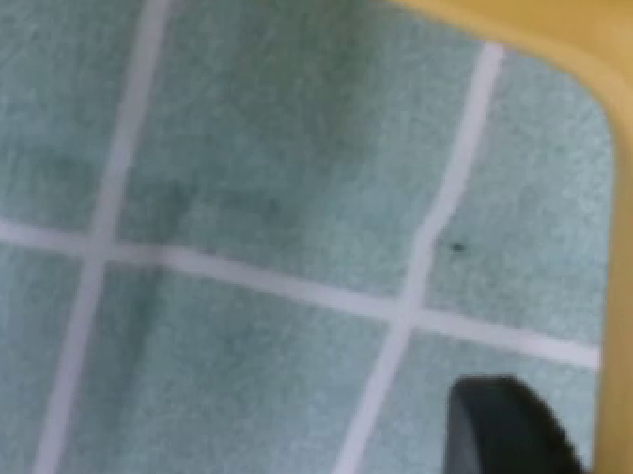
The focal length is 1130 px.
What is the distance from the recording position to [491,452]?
9.6cm

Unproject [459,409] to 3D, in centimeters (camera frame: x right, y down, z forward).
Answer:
(1.3, 1.6, 11.0)

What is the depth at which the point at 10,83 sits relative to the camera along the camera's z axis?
0.129 metres

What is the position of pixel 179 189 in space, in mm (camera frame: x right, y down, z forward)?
(-17, -6, 138)

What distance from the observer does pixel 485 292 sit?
0.493ft

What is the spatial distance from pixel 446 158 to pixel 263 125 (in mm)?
23

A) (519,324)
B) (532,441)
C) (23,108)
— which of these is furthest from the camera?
(519,324)

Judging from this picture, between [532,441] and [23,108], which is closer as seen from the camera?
[532,441]

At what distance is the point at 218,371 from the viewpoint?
150mm

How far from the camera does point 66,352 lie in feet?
0.477

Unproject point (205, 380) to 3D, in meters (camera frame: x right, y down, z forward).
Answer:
(-0.015, 0.019, 0.150)

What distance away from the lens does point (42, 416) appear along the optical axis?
14.9 cm

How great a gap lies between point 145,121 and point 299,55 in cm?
2.0

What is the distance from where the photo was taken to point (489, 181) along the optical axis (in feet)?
0.470

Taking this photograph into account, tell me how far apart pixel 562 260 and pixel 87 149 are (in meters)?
0.062

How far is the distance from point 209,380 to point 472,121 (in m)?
0.048

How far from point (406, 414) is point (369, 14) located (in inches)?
2.21

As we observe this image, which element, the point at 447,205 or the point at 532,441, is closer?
the point at 532,441

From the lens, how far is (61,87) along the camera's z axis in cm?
13.0

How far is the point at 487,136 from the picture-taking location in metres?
0.141

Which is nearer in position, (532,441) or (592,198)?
(532,441)

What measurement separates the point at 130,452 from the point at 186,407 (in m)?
0.010

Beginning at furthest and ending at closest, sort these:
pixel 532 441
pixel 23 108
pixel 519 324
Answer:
pixel 519 324, pixel 23 108, pixel 532 441
